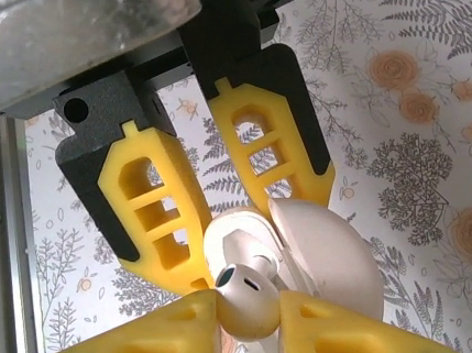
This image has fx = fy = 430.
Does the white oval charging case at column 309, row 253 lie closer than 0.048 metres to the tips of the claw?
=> Yes.
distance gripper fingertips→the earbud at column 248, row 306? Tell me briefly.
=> From the fingertips, the distance to the earbud at column 248, row 306 comes to 0.3 inches.
